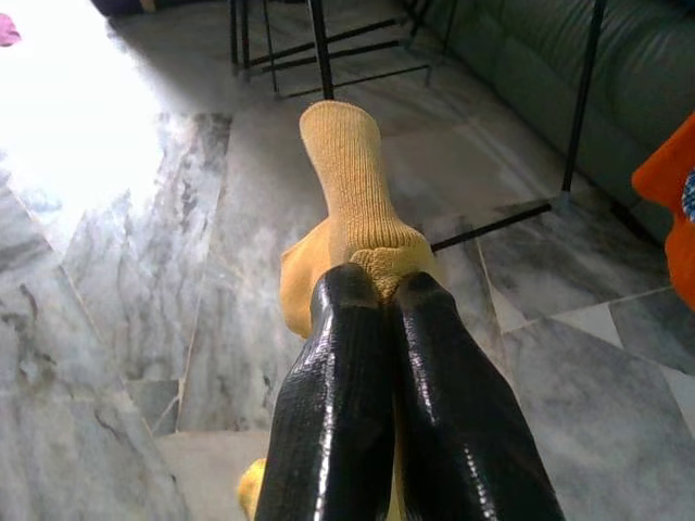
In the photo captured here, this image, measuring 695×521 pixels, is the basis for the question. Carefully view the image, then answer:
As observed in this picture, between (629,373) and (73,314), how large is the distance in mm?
1022

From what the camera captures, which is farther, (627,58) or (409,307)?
(627,58)

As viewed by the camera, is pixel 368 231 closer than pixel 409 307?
No

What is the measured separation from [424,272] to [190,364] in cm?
75.6

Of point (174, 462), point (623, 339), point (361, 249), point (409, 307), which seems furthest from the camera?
point (623, 339)

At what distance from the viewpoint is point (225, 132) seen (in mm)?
1109

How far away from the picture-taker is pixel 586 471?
27.07 inches

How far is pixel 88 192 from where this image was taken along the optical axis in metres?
0.979

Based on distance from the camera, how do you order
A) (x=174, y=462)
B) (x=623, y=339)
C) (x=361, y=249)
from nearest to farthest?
(x=361, y=249) → (x=174, y=462) → (x=623, y=339)

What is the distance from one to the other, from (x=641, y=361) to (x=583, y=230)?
0.991 ft

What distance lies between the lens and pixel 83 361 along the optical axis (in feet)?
2.495

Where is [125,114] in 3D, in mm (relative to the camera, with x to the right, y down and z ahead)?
(-580, -374, 1135)

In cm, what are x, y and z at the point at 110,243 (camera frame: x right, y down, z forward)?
(-49.3, -3.1, 90.4)

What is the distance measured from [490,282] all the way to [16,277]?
3.045 ft

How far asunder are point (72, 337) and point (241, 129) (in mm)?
617

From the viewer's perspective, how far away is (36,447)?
0.677m

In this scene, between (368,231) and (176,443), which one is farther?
(176,443)

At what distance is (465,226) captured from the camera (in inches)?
37.77

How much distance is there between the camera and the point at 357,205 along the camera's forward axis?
0.361ft

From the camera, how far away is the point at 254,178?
3.359 feet

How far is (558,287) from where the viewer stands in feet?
2.889

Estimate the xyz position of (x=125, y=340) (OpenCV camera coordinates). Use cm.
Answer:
(-40.1, 14.6, 78.6)

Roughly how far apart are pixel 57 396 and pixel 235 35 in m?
0.876
